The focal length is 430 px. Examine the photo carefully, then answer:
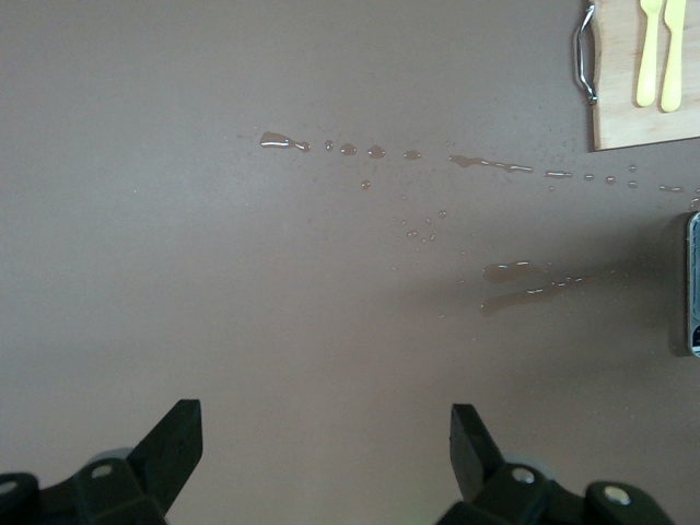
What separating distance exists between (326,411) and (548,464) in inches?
13.45

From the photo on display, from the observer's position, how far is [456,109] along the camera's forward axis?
542 millimetres

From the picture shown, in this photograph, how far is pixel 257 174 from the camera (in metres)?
0.556

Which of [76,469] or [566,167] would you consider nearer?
[566,167]

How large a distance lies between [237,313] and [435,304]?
275 mm

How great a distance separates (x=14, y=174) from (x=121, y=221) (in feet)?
0.489

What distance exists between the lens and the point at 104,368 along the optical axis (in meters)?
0.600

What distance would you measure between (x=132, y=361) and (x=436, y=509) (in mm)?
501

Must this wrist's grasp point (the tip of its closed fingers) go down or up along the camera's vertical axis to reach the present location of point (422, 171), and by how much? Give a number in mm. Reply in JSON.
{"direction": "up", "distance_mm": 188}

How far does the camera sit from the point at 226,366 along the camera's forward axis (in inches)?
23.67

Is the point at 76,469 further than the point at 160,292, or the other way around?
the point at 76,469

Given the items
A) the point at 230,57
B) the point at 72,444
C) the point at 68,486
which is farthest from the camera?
the point at 72,444

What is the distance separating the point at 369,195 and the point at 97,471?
1.556 ft

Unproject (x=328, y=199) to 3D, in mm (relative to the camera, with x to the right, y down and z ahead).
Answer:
(-33, -89, 562)

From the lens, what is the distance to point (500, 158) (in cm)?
55.3

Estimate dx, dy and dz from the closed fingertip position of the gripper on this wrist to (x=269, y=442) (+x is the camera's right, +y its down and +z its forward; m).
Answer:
(-0.113, 0.196, 0.457)

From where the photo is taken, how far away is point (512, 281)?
582mm

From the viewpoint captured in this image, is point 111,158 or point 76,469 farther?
point 76,469

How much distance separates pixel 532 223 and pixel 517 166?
7.8 cm

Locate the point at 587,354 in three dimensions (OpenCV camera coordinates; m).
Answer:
(0.334, 0.125, 0.600)

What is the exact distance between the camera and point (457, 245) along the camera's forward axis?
1.879 feet

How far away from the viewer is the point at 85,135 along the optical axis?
54.6 cm

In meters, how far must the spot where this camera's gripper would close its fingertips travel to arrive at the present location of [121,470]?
0.075

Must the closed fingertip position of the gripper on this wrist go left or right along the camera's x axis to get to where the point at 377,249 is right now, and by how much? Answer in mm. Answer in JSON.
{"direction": "right", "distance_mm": 43}

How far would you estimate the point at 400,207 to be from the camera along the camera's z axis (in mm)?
564

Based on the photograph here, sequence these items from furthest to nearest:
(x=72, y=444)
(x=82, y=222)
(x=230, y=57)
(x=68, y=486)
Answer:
(x=72, y=444) > (x=82, y=222) > (x=230, y=57) > (x=68, y=486)

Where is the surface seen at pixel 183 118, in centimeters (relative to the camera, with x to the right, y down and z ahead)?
(-21.9, -19.1, 54.3)
